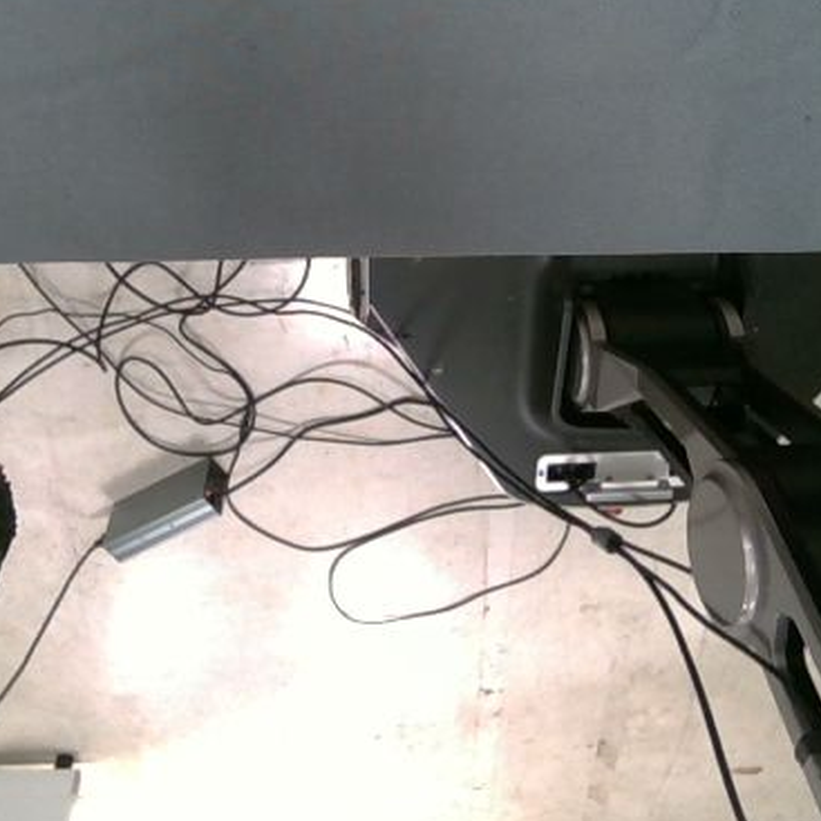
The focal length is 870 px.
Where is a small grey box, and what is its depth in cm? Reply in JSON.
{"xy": [184, 497], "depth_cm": 140.1}
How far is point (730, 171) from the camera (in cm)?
25.6
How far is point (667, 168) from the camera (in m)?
0.255
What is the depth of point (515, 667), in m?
1.805
